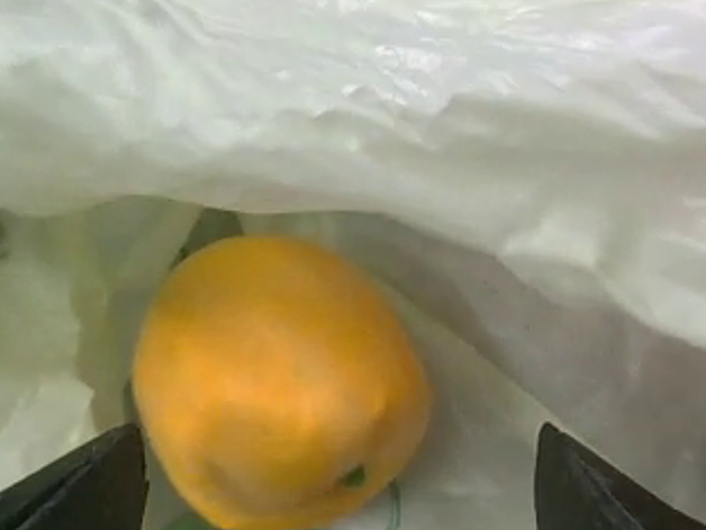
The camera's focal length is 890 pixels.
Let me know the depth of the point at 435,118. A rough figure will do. 131mm
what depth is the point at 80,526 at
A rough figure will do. 116mm
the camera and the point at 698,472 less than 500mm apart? yes
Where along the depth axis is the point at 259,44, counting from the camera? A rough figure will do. 136mm
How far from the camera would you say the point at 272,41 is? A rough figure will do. 136mm
